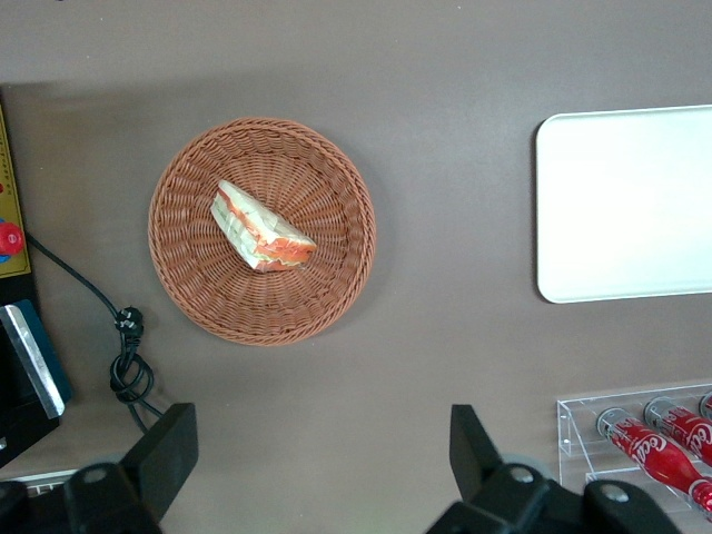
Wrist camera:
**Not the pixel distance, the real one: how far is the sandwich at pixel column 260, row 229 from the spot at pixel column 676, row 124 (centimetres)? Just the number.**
58.7

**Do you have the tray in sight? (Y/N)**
Y

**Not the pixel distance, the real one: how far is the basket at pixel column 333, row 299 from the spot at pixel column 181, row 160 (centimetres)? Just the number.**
26.1

